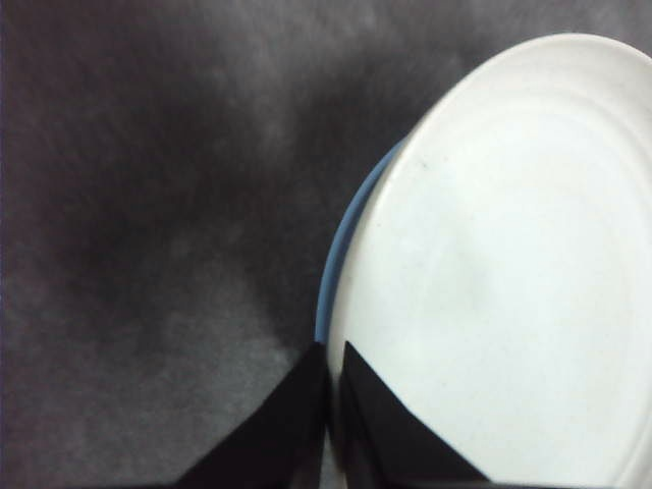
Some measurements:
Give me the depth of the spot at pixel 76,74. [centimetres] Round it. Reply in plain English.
The camera sees the spot at pixel 76,74 at a depth of 17 cm.
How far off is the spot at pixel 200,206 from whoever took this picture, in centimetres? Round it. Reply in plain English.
The estimated depth of the spot at pixel 200,206 from the camera is 18 cm.
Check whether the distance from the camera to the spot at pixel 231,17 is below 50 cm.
yes
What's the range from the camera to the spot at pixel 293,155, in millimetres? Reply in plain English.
The spot at pixel 293,155 is at a depth of 191 mm.
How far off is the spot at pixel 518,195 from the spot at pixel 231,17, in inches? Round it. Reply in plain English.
A straight line from the spot at pixel 231,17 to the spot at pixel 518,195 would be 5 in long.
